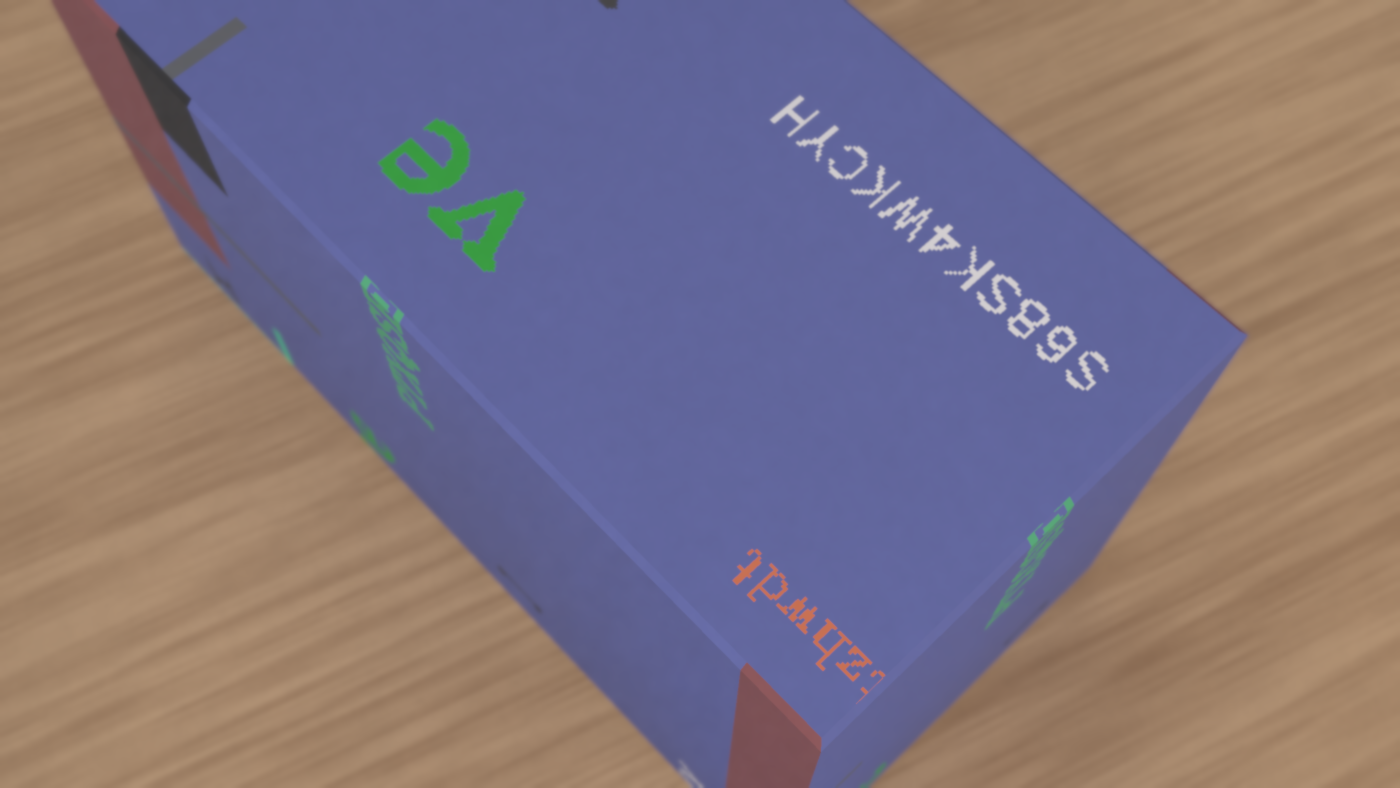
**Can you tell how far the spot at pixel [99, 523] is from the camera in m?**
0.244

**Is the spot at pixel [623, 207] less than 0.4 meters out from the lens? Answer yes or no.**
yes

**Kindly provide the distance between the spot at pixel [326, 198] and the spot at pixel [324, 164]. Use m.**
0.004

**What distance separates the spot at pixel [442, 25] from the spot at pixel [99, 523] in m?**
0.099

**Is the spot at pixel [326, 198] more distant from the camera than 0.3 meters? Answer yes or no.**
no

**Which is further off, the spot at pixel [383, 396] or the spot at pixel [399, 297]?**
spot at pixel [383, 396]

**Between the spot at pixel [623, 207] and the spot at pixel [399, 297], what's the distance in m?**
0.025

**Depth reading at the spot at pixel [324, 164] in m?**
0.182

